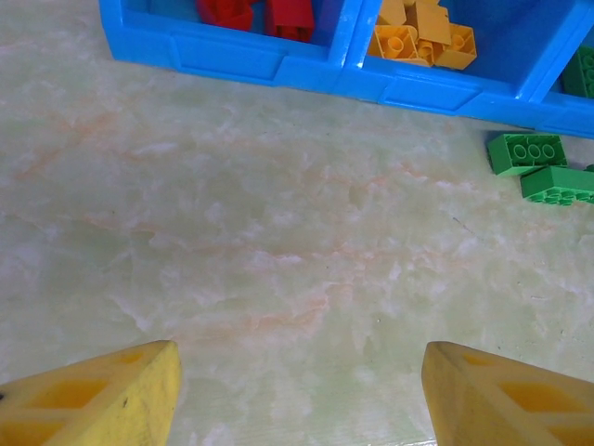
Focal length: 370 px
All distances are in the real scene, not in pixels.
The straight-line distance between the spot at pixel x=456, y=150 and the spot at pixel x=351, y=69 is 5.3 in.
Between the spot at pixel x=105, y=301 and the spot at pixel x=331, y=182, the one that lies farther from the camera is the spot at pixel x=331, y=182.
Out of the spot at pixel x=351, y=69 and the spot at pixel x=456, y=150, closest to the camera is the spot at pixel x=351, y=69.
